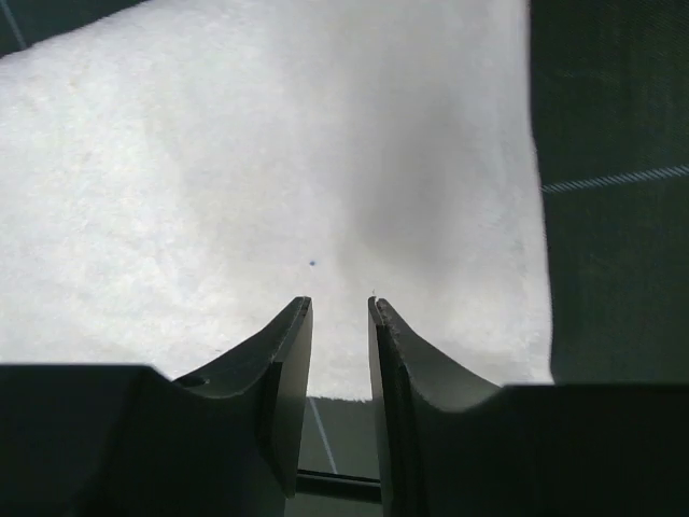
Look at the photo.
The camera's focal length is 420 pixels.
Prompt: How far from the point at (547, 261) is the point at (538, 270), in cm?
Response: 0.6 centimetres

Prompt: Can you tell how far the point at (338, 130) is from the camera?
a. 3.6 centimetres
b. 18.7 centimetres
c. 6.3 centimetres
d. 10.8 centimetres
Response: b.

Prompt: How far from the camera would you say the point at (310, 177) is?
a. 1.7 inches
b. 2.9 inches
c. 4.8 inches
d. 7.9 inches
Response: d.

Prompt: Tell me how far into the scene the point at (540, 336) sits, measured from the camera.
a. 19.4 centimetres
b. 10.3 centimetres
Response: a.

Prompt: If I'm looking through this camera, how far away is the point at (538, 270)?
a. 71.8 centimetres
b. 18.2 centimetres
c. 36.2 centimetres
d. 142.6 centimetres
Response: b.

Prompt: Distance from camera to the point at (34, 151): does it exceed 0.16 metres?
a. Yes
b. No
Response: a.

